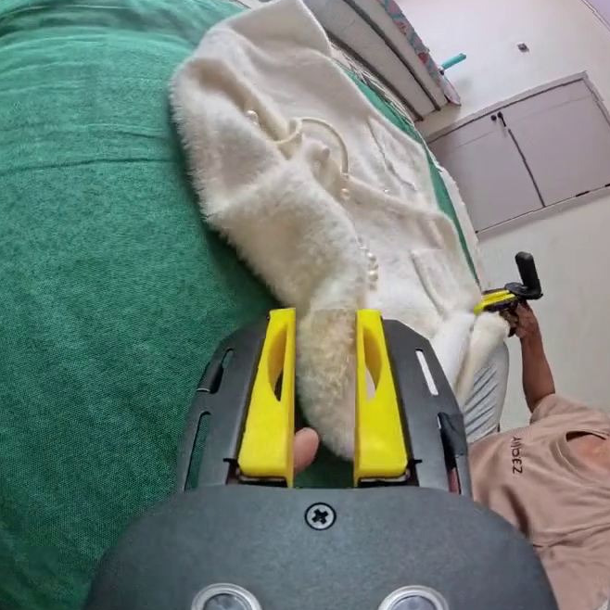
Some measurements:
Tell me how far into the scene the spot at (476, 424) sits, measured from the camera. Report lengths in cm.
47.4
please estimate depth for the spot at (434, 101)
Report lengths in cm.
182.5
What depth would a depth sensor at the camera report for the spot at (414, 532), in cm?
3.8
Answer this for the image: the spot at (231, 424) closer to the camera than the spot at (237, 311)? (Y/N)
Y.
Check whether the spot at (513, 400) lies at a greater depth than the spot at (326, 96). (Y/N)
Y.
